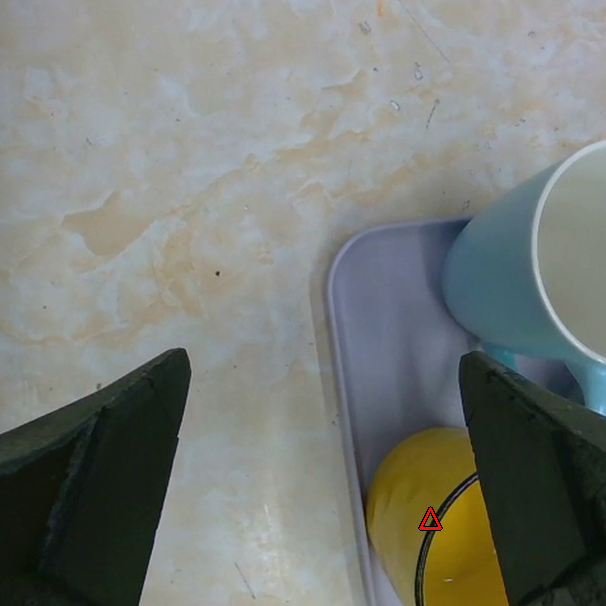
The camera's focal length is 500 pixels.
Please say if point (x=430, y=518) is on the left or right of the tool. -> Right.
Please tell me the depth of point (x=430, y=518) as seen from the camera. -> About 17.3 centimeters.
